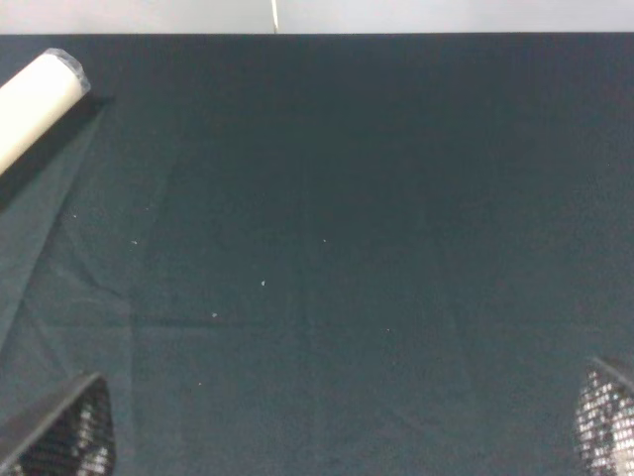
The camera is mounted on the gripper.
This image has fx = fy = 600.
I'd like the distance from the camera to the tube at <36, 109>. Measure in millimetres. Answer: roughly 547 mm
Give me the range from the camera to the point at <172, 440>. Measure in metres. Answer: roughly 0.368 m
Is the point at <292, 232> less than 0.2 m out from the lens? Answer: no
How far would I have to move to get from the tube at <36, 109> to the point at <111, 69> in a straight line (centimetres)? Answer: roughly 10.9 cm
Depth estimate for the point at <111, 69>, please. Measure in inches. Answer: roughly 24.8 in
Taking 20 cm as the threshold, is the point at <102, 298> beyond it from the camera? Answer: yes
